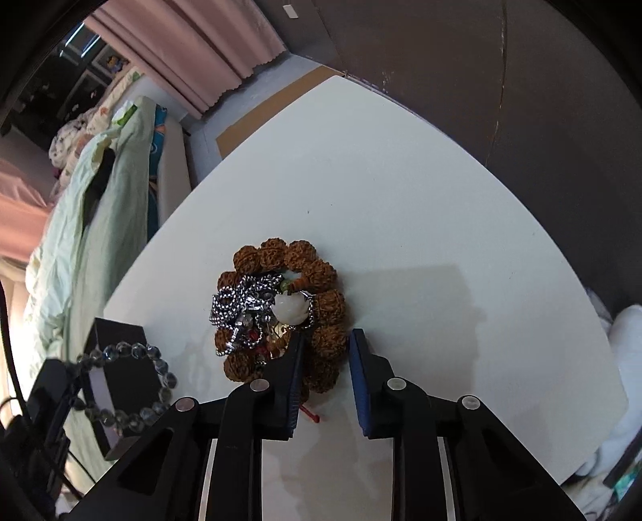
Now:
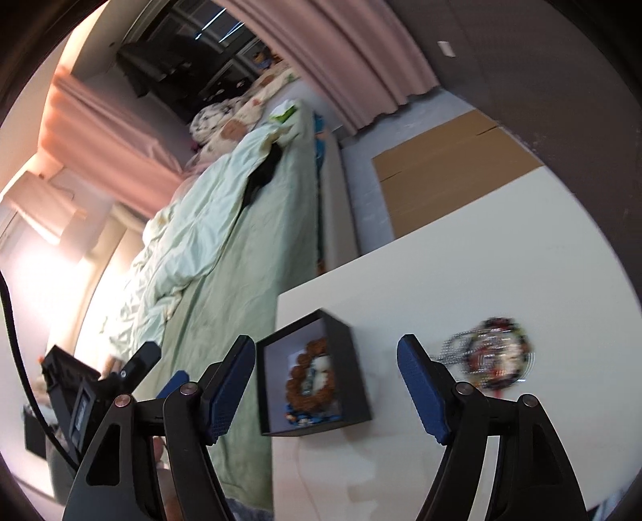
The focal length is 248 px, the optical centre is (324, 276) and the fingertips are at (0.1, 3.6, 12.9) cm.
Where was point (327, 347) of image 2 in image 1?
[99, 353]
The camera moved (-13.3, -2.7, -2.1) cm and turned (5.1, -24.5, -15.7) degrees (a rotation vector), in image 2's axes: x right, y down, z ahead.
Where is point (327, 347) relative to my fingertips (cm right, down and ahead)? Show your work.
Match in image 1: (99, 353)
Lens distortion: too large to triangulate
Depth by eye: about 22.1 cm
Right of the camera: about 0.3 cm
Down from the camera: about 6.6 cm
From the fingertips = (right, down, depth) - fingertips = (0.3, 6.6, 22.1) - (0.1, 3.6, 12.9) = (0.2, 3.0, 9.2) cm
Is that point where the fingertips would close? no
